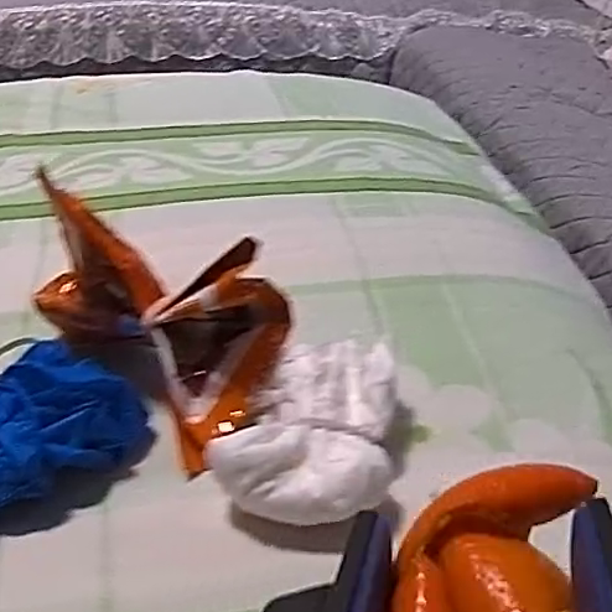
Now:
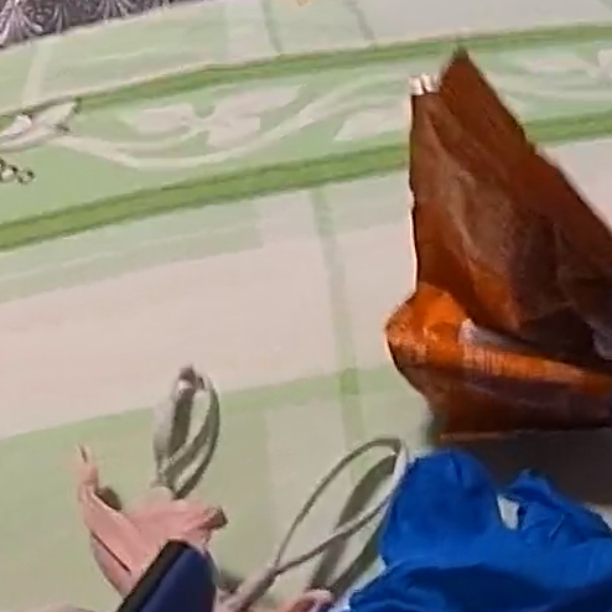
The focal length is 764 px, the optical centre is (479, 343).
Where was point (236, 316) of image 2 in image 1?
out of view
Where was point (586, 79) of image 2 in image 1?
[235, 160]
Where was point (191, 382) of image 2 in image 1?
out of view
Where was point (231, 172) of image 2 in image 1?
[3, 204]
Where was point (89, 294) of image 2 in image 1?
out of view
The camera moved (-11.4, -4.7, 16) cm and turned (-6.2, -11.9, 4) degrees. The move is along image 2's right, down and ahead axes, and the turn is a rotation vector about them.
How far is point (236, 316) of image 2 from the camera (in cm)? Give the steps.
Match in image 1: out of view, so can't triangulate
Estimated depth ≈ 21.3 cm
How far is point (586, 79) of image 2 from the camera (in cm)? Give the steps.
Match in image 1: (235, 160)
Lens distortion: too large to triangulate
Estimated depth ≈ 31.4 cm
